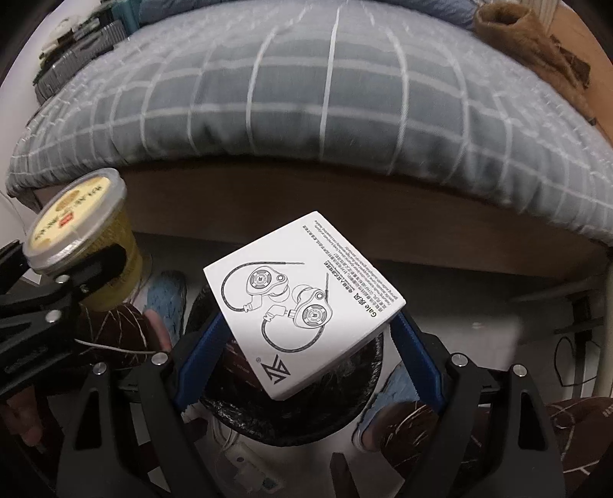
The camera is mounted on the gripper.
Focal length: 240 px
1. Could you check which is nearer to the camera, the black-lined trash bin at pixel 291,418 or the white earphone box at pixel 303,303?
The white earphone box is closest.
2. how much farther is pixel 311,418 compared to pixel 279,318
Answer in cm.
About 17.7cm further away.
3. Does pixel 312,277 sit beyond the 20cm mark from the camera? (Y/N)
N
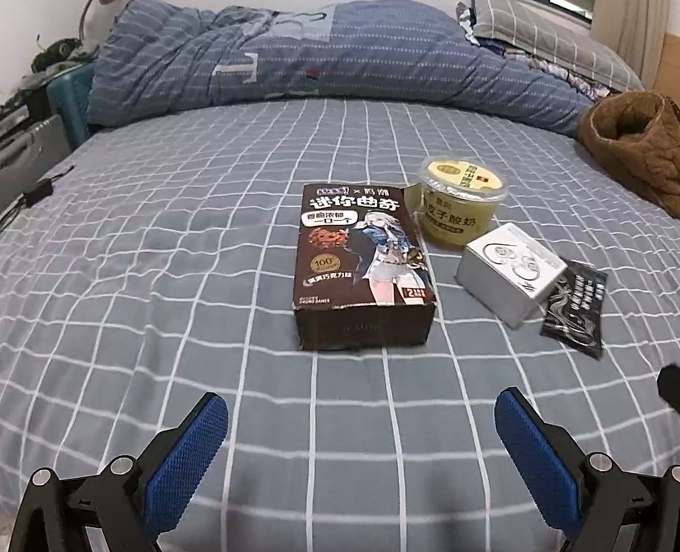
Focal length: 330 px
4. Could you check which is nearer to the camera, pixel 556,347 or the bed at pixel 146,275?
Pixel 556,347 is closest.
5. how much farther is pixel 393,26 compared to pixel 451,417
Answer in cm.
About 49.6cm further away.
6. Does pixel 260,462 sit beyond the 20cm mark from the camera? (Y/N)
N
